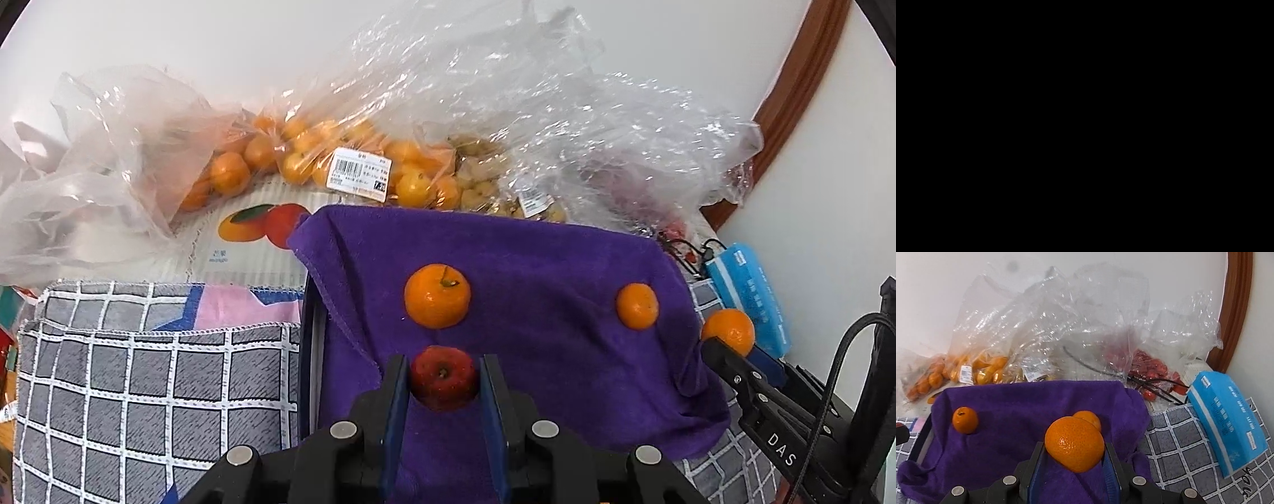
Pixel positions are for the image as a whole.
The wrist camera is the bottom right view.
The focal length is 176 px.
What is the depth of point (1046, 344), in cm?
26.2
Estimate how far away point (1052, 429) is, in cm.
11.3
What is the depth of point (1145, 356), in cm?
31.1
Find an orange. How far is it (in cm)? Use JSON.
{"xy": [1074, 447], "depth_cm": 10.4}
